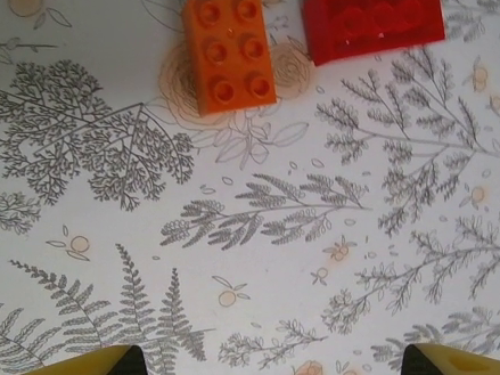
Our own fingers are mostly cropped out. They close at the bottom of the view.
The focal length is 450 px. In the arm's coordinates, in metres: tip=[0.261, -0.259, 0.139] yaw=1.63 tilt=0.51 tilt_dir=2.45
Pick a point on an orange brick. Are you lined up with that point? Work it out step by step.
Orange brick: pixel (222, 24)
Going straight down, the gripper lands at: (179, 255)
Offset right in the image ~ 0.018 m
Offset up in the image ~ 0.101 m
Image right, in the arm's axes = (cos(yaw), sin(yaw)) = (cos(1.63), sin(1.63)) = (-0.059, 0.998)
Image up, in the arm's axes = (-sin(yaw), cos(yaw)) = (-0.998, -0.059)
Move = offset right * image right + offset up * image up = 0.018 * (-0.059, 0.998) + 0.101 * (-0.998, -0.059) = (-0.102, 0.012) m
Target = tip + move = (0.261, -0.259) + (-0.102, 0.012) = (0.159, -0.247) m
Distance to move = sqrt((-0.102)**2 + 0.012**2) = 0.103 m
Lined up (within 0.02 m)? 0.103 >= 0.02, so no
